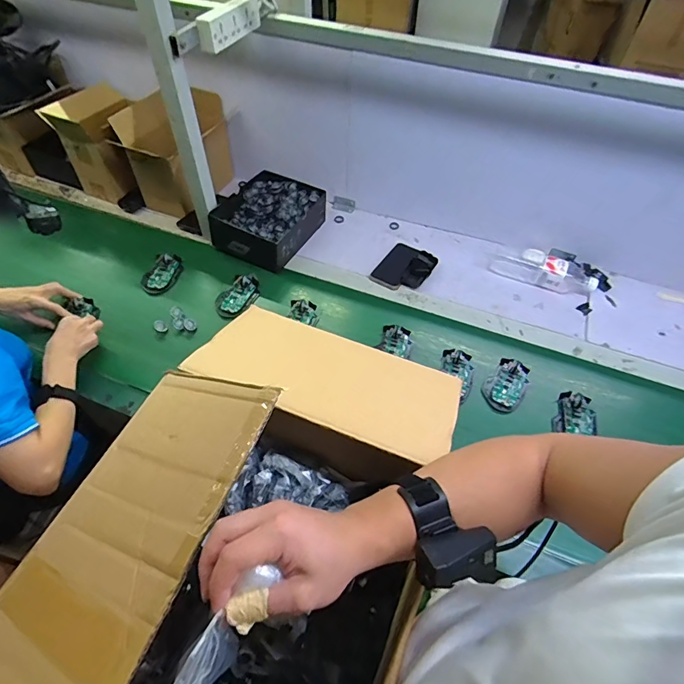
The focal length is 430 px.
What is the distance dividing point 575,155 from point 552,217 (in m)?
0.157

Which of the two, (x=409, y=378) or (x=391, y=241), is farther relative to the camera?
(x=391, y=241)

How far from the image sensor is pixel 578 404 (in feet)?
2.545

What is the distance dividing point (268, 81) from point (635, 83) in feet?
2.416

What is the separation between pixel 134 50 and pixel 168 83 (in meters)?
0.492

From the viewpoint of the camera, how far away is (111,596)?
348 mm

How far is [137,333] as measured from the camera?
33.83 inches

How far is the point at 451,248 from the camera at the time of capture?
1.035 metres

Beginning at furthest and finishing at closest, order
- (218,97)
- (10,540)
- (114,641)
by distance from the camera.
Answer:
(218,97) → (10,540) → (114,641)

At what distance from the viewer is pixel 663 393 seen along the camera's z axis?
803 mm

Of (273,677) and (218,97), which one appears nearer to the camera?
(273,677)

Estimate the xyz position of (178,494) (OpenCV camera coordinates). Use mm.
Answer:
(-149, 139, 389)

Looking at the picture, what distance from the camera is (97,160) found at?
1029 mm

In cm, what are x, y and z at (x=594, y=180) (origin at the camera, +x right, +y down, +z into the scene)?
(51.4, -32.9, 87.0)

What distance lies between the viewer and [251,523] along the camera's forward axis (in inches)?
13.30

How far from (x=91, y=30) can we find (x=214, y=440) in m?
1.200

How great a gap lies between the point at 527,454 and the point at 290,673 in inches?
12.42

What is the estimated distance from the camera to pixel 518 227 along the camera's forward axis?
1.023m

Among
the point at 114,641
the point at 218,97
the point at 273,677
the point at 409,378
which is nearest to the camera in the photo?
the point at 114,641

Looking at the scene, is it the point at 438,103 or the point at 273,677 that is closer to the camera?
the point at 273,677

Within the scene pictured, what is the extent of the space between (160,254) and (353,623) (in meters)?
0.848

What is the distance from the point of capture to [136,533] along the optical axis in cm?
38.1

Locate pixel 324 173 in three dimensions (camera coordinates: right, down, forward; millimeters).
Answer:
(-48, -456, 1153)
